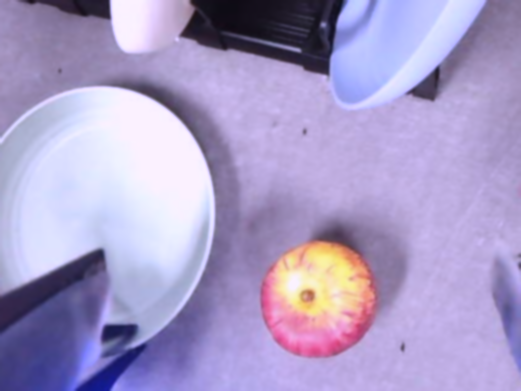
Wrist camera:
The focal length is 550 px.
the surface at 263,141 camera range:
0.415 meters
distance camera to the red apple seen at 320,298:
0.331 meters
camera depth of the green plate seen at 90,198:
0.446 meters
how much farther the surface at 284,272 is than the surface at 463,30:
0.110 meters
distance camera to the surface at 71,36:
0.470 meters
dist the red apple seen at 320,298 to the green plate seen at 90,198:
0.212 meters
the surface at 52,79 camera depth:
0.471 meters
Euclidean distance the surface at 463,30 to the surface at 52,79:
0.355 meters
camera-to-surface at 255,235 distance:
0.410 meters
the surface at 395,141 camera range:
0.387 meters
